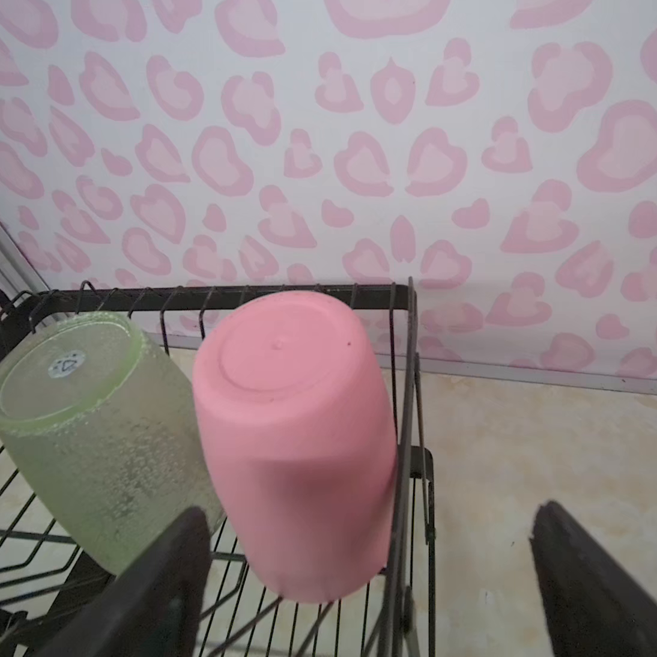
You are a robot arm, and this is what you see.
- the depth at the pink cup @ (292, 447)? (in inches) Just the number.
= 4.7
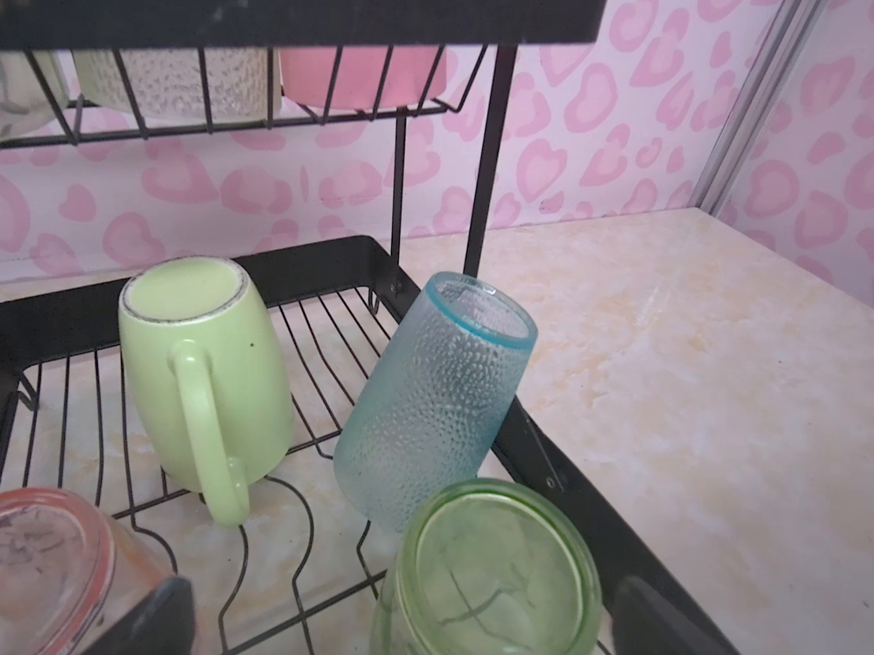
- the depth at the pale green mug? (in inches) Just the number.
= 7.8
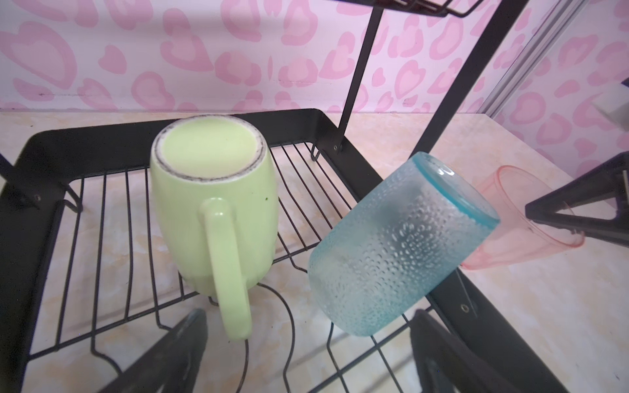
- the depth at the pale green mug @ (210, 204)? (in inches) Just the number.
= 4.2
